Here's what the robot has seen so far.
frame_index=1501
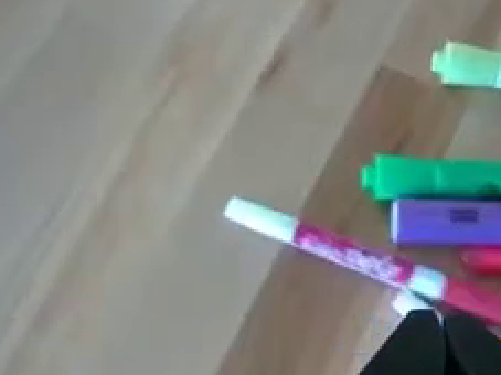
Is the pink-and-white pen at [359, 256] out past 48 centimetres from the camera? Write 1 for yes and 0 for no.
0
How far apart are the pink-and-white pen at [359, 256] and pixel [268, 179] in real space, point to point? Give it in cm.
5.1 centimetres.
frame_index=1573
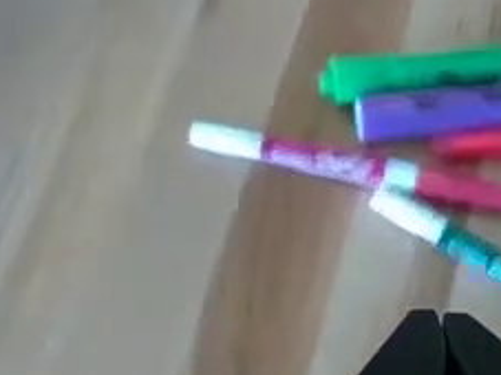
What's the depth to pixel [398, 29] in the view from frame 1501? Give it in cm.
32.6 centimetres.
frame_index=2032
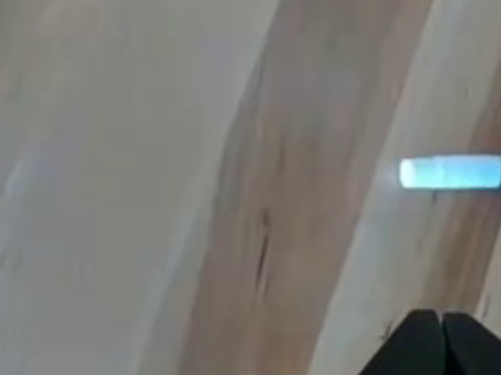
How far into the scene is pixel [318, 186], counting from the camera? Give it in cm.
20.8 centimetres.
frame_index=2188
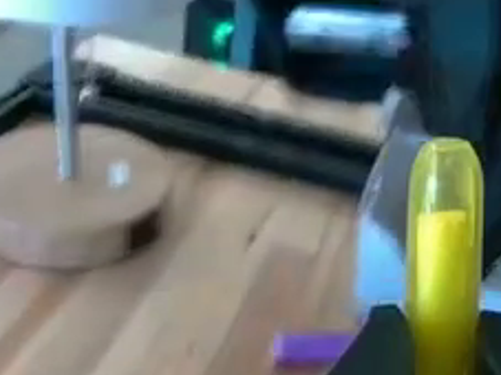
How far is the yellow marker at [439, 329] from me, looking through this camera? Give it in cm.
9.1 centimetres.
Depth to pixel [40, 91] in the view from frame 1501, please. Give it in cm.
32.1 centimetres.
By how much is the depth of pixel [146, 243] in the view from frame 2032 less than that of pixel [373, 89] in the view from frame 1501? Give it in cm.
11.4 centimetres.
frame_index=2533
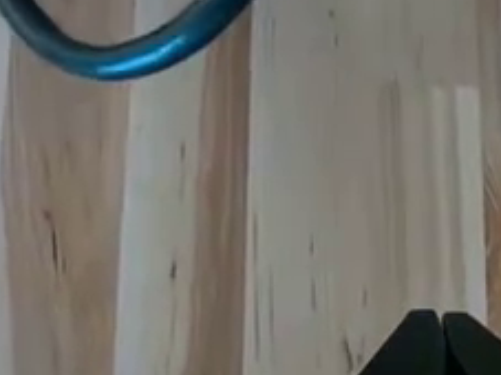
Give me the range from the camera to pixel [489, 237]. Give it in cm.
25.4 centimetres.
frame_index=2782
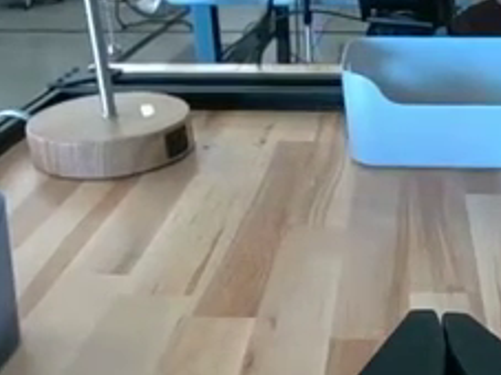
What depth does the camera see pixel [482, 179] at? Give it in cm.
56.4 centimetres.
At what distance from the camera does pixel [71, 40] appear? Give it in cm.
455.1 centimetres.
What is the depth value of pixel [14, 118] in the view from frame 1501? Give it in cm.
31.6 centimetres.
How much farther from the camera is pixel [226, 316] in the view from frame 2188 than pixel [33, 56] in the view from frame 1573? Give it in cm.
15.7 centimetres.
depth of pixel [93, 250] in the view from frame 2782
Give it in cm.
50.8 centimetres.
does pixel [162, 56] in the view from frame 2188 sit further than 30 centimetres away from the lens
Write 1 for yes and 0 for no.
1
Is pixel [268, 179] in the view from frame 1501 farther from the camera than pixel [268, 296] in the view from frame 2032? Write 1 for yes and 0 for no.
1
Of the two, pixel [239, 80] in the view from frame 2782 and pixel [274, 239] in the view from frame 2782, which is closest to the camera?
Pixel [274, 239] in the view from frame 2782.
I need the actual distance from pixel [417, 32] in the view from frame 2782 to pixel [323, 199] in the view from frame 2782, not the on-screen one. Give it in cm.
25.7 centimetres.
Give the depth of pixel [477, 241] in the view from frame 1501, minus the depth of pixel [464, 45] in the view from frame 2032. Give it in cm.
4.7 centimetres.
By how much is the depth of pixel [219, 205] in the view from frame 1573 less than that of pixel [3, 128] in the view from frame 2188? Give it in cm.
34.2 centimetres.
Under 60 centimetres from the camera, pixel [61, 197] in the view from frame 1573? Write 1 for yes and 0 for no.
1
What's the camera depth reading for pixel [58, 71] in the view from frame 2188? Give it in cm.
48.5 centimetres.
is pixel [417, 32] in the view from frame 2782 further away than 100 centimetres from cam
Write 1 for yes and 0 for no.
0
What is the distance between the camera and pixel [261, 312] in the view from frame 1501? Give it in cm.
27.5 centimetres.
